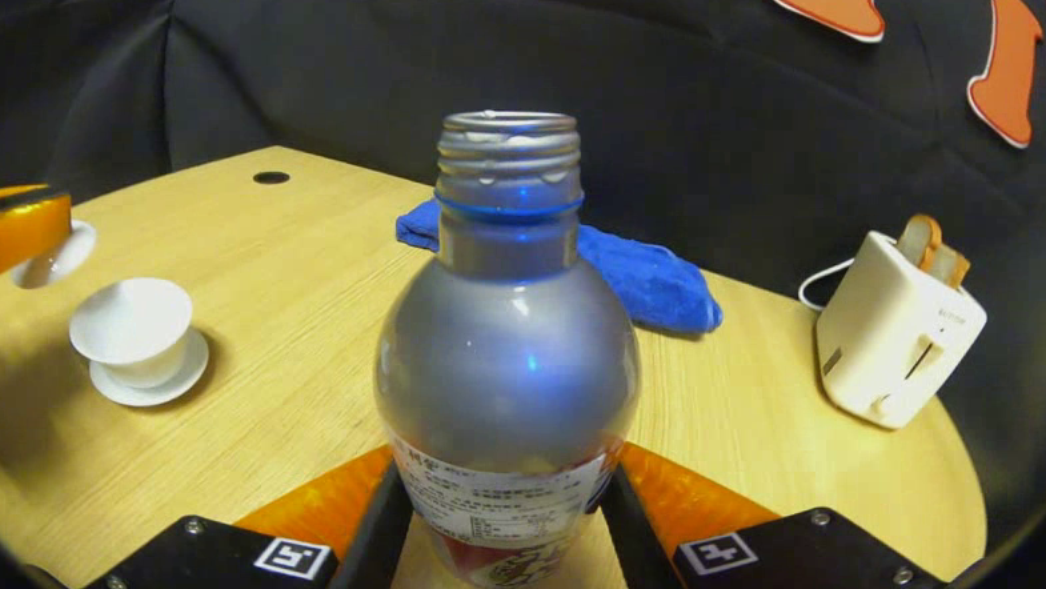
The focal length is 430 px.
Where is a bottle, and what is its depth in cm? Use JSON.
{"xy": [504, 345], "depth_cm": 7.1}
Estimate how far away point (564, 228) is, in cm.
7.5
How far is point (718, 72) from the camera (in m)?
0.34
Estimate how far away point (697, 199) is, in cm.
41.6
